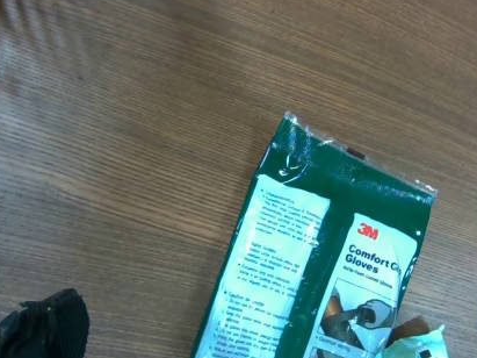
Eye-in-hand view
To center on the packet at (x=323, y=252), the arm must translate right.
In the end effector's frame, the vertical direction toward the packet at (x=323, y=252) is down.
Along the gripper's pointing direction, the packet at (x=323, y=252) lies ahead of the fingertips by 133 millimeters.
